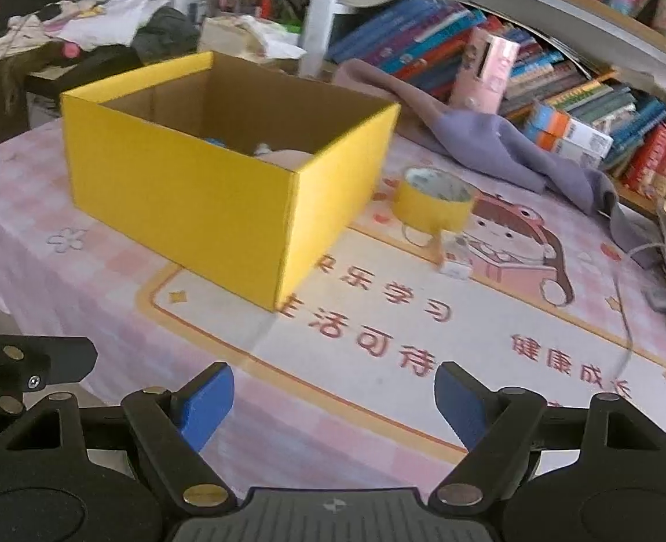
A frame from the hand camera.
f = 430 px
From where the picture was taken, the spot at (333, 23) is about 70.4 cm away.
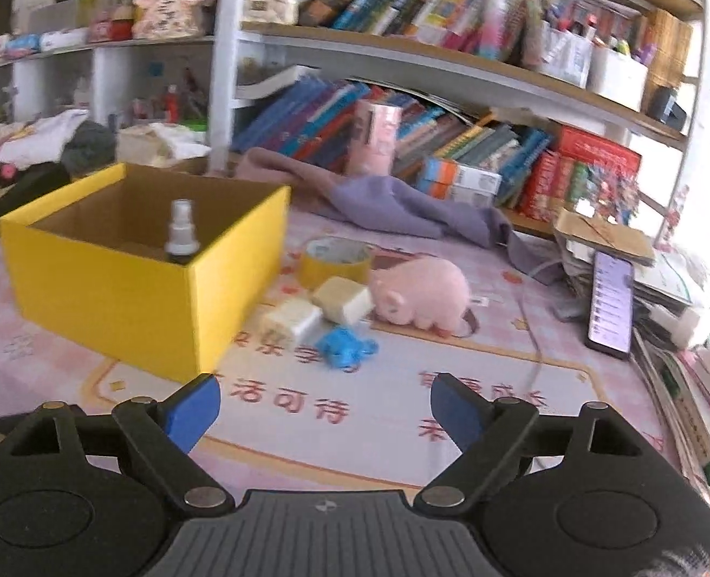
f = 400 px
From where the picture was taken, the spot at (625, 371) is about 43.1 cm away.
